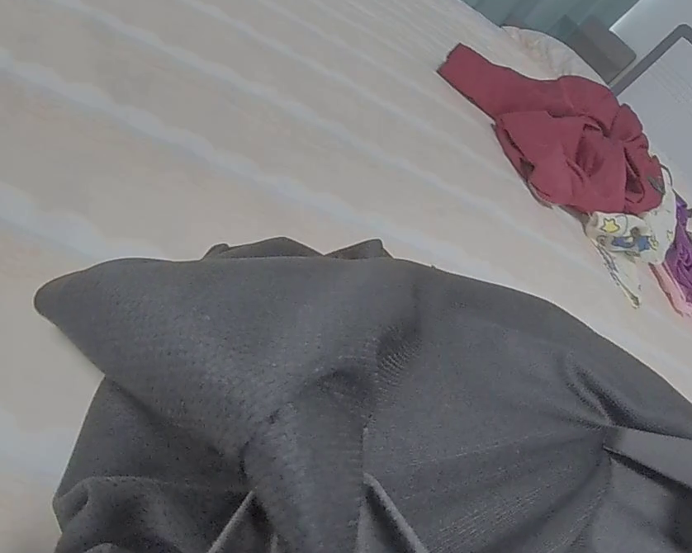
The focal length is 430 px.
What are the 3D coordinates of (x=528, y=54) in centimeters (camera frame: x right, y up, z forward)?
(52.8, 62.5, 108.6)

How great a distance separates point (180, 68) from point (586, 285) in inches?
15.76

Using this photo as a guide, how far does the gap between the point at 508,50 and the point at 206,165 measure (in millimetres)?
991

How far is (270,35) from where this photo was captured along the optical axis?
0.308 meters

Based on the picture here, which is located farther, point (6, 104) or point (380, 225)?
point (380, 225)

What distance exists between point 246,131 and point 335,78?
0.134m

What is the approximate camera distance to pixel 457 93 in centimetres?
48.8

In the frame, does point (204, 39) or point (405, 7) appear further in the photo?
point (405, 7)

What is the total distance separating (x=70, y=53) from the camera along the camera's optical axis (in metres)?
0.183

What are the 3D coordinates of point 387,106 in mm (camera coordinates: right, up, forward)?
(37, 146, 351)

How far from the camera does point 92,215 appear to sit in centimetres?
15.0

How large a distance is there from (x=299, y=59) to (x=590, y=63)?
1587 millimetres

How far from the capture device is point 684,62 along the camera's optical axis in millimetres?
1090

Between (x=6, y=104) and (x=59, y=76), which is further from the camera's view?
(x=59, y=76)

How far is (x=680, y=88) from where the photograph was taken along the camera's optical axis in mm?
1090

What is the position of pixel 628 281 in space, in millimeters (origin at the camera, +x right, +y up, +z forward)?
(350, -8, 479)

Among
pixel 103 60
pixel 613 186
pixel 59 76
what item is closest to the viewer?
pixel 59 76

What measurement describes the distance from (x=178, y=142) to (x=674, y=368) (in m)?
0.575

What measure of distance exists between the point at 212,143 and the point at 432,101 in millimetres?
288

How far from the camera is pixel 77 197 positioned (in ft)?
0.490

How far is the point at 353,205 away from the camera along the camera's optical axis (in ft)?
0.810

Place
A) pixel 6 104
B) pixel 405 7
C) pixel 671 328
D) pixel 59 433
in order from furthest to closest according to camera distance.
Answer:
1. pixel 405 7
2. pixel 671 328
3. pixel 6 104
4. pixel 59 433

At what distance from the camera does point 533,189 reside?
0.432 meters
